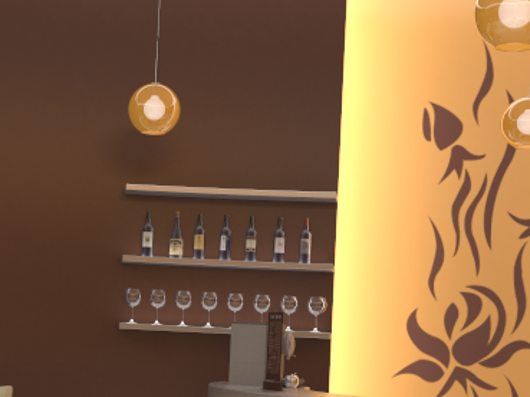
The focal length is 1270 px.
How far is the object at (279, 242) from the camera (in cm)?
802.9
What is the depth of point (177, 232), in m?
8.044
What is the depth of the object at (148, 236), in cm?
807.0
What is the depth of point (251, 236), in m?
8.014
